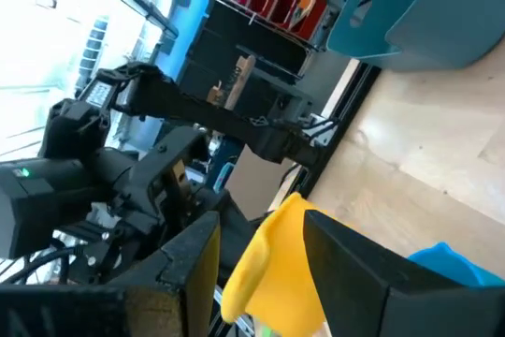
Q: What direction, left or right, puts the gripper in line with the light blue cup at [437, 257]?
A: right
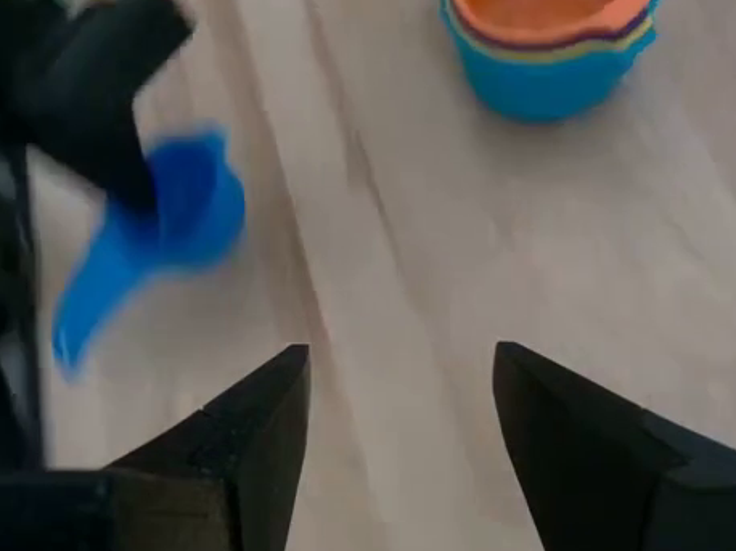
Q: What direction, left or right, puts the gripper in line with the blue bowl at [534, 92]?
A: right
